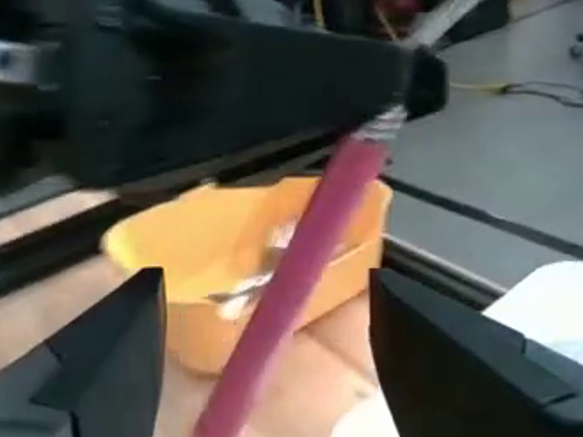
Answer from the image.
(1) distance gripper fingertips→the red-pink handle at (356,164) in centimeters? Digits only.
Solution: 3.2
